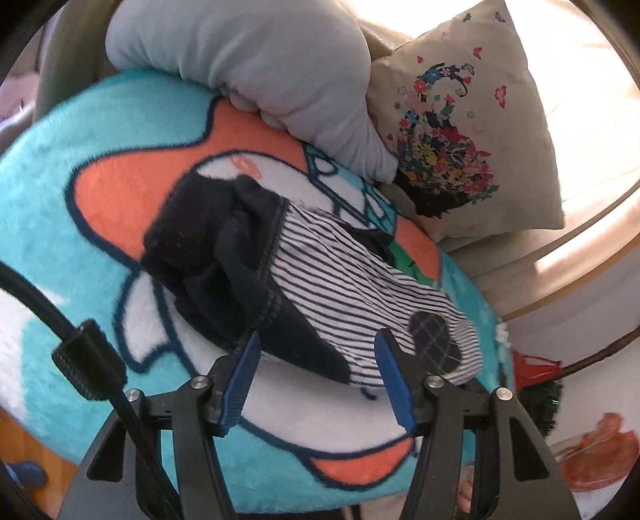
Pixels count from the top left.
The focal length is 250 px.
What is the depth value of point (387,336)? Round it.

10 centimeters

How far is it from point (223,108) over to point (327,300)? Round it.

25 centimeters

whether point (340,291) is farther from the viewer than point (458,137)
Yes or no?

No

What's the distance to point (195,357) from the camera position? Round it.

13 centimeters

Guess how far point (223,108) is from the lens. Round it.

23 centimeters

